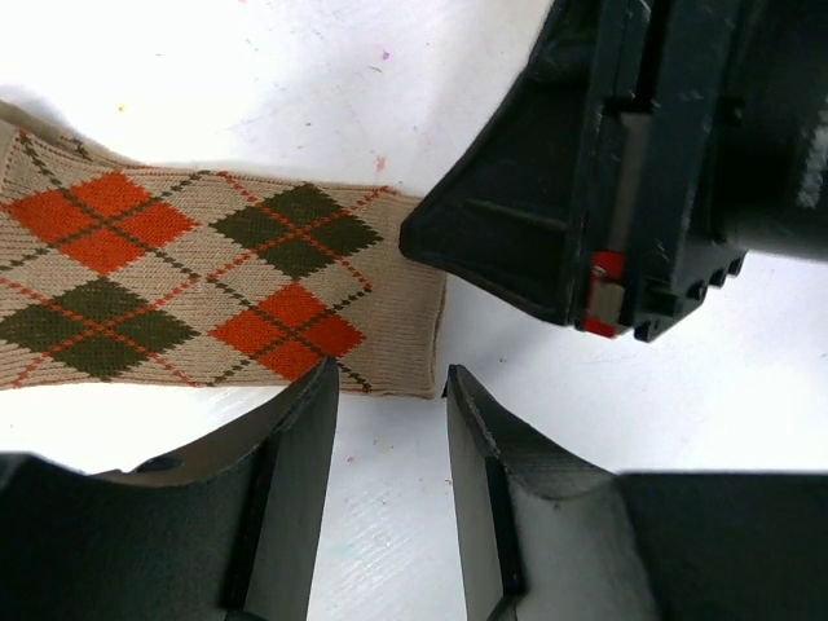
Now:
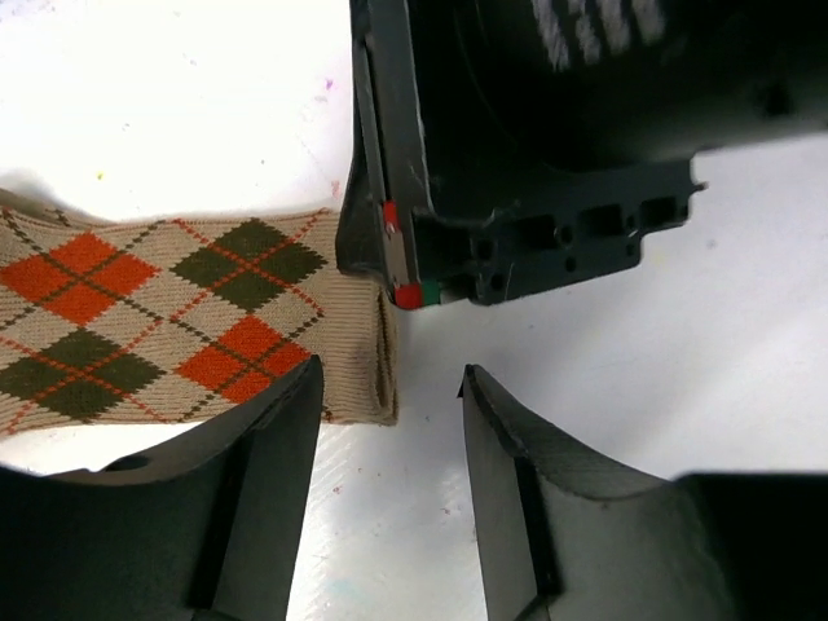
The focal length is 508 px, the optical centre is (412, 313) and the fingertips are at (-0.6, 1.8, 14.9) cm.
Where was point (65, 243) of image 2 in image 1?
[89, 181]
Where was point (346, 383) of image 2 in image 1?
[390, 357]
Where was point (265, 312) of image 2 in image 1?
[311, 281]
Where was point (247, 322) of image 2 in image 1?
[291, 290]
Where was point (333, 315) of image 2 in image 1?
[382, 291]
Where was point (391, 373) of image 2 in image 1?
[435, 350]
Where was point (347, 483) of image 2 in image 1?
[361, 454]
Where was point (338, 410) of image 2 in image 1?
[378, 383]
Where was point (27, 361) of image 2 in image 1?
[38, 309]
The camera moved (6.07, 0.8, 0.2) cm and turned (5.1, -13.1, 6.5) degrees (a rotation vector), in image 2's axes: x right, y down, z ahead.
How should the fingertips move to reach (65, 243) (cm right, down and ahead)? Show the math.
In image 1: (89, 181)
Lens distortion: small
Corrected for the turn = (89, 181) rotated by (-5.1, 13.1, -6.5) degrees = (228, 266)
Disparity in x = 228 - 65 = 163 px
Pixels from centre = 228 - 412 = -184 px
Depth = (focal length * move right - pixels from centre * move ahead) / disparity = (508 * 6.07 - (-184) * 0.2) / 163 = (3083.56 - (-36.8)) / 163 = 3120.36 / 163 = 19.1 cm
Right of the camera ~ -13.2 cm
Down from the camera ~ -2.7 cm
Offset = (right, down, depth) - fingertips = (-13.2, -2.7, 19.1) - (-0.6, 1.8, 14.9) = (-12.6, -4.5, 4.2) cm
Between the fingers? no
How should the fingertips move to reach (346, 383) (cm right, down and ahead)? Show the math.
In image 1: (390, 357)
Lens distortion: small
Corrected for the turn = (390, 357) rotated by (-5.1, 13.1, -6.5) degrees = (515, 400)
Disparity in x = 515 - 346 = 169 px
Pixels from centre = 515 - 412 = 103 px
Depth = (focal length * move right - pixels from centre * move ahead) / disparity = (508 * 6.07 - 103 * 0.2) / 169 = (3083.56 - 20.6) / 169 = 3062.96 / 169 = 18.1 cm
Right of the camera = (x - centre x) * depth / focal length = (346 - 412) * 18.1 / 508 = -2.4 cm
Down from the camera = (y - centre y) * depth / focal length = (383 - 313) * 18.1 / 508 = 2.5 cm
Offset = (right, down, depth) - fingertips = (-2.4, 2.5, 18.1) - (-0.6, 1.8, 14.9) = (-1.8, 0.7, 3.2) cm
Between the fingers? no
